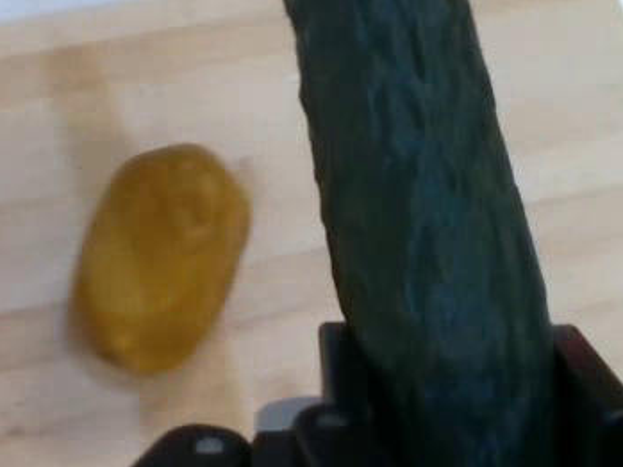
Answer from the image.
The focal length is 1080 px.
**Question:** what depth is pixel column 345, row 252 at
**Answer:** about 16.5 cm

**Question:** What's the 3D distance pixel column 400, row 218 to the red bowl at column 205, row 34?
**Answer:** not found

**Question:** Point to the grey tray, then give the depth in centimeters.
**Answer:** no grey tray in view

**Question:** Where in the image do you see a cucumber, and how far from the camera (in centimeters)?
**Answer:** column 406, row 127, 15.7 cm

